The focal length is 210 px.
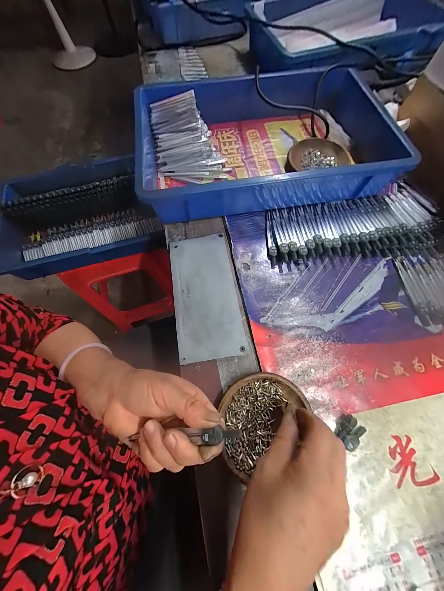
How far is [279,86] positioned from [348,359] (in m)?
0.559

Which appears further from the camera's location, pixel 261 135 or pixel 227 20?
pixel 227 20

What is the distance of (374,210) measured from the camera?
369 millimetres

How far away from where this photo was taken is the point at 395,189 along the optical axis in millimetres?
388

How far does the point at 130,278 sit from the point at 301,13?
3.657 feet

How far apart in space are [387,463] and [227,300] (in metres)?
0.274

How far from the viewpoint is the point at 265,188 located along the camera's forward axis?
1.037 feet

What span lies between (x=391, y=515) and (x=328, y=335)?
0.643 feet

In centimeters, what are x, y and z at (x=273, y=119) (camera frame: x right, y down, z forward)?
(11.6, -39.6, 46.7)

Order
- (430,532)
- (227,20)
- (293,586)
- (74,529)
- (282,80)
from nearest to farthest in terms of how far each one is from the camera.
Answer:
(293,586), (74,529), (430,532), (282,80), (227,20)

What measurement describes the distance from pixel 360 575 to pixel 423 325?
29.6 cm

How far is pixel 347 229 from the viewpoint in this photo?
0.347 metres

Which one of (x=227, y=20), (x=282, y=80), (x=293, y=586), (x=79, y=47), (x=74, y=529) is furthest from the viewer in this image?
(x=79, y=47)

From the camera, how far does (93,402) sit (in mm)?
218

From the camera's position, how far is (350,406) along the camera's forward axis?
0.868 ft

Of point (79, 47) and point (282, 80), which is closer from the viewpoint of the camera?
point (282, 80)

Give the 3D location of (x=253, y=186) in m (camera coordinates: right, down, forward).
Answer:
(0.046, -0.160, 0.307)

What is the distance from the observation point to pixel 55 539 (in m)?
0.164

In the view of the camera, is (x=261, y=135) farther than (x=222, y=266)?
Yes

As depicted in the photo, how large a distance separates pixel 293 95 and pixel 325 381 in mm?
613

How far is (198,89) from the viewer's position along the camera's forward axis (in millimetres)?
412

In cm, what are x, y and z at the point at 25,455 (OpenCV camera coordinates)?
(-17.2, 14.0, 18.2)

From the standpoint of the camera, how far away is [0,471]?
0.546 ft
